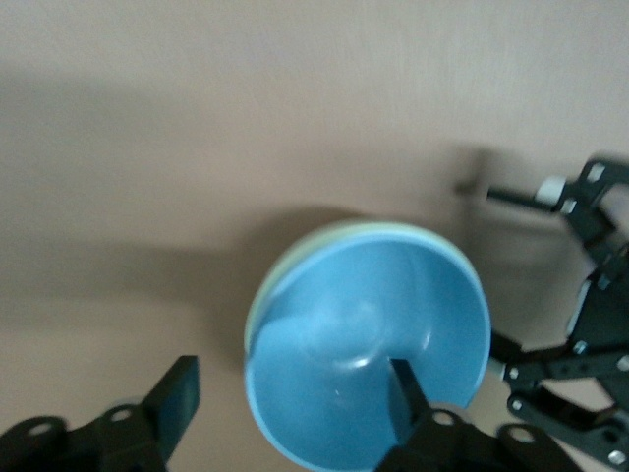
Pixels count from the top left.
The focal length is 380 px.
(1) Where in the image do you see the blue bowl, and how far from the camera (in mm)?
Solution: (364, 344), 235 millimetres
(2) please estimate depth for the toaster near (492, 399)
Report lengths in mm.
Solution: I can't spot any toaster.
